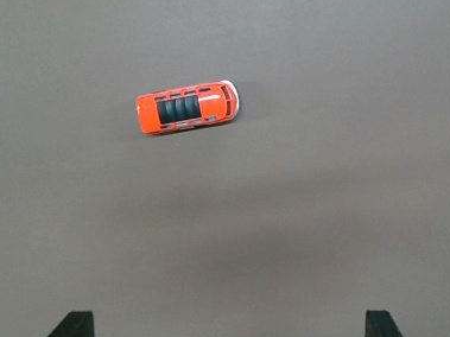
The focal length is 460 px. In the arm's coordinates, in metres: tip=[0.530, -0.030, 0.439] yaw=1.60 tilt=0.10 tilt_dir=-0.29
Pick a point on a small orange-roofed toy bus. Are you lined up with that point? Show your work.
Small orange-roofed toy bus: pixel (207, 103)
Spot straight below the gripper: (262, 131)
Gap right in the picture ~ -0.066 m
Gap up in the picture ~ 0.042 m
Picture right, in the arm's axes = (cos(yaw), sin(yaw)) = (cos(1.60), sin(1.60)) = (-0.029, 1.000)
Picture up, in the arm's axes = (-sin(yaw), cos(yaw)) = (-1.000, -0.029)
Move = gap right * picture right + gap up * picture up = -0.066 * (-0.029, 1.000) + 0.042 * (-1.000, -0.029) = (-0.040, -0.067) m
Goal = tip + move = (0.530, -0.030) + (-0.040, -0.067) = (0.490, -0.097) m
Distance to move = sqrt((-0.040)**2 + (-0.067)**2) = 0.078 m
Lined up (within 0.02 m)? 0.078 >= 0.02, so no
